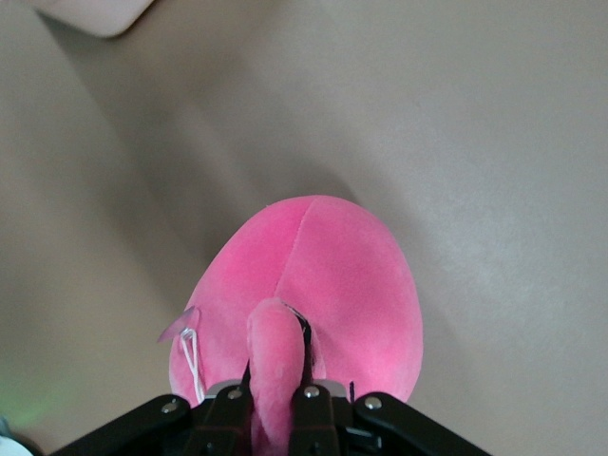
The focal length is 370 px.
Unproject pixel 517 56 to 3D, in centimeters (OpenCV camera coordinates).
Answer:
(18.3, -15.0, 31.5)

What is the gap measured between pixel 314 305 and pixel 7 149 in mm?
512

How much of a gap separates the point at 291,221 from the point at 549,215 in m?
0.244

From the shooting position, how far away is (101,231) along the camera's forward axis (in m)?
0.442

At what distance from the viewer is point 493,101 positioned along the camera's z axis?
32.2 centimetres

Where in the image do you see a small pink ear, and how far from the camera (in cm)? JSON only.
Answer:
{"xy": [274, 365], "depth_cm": 11.8}

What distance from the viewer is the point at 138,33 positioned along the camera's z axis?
1.357ft

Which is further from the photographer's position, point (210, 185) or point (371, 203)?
point (210, 185)

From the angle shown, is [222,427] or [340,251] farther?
[340,251]

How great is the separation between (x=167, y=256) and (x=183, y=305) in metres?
0.058

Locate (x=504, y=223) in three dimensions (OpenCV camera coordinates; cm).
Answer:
(17.6, -0.5, 32.5)

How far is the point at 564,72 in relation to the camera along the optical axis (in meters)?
0.306

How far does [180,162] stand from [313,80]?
0.559 ft

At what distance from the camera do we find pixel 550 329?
320mm

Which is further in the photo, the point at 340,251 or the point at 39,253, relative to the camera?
the point at 39,253

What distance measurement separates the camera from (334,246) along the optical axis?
0.200 meters

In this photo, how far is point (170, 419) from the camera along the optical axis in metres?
0.104

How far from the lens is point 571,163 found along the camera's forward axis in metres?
0.309
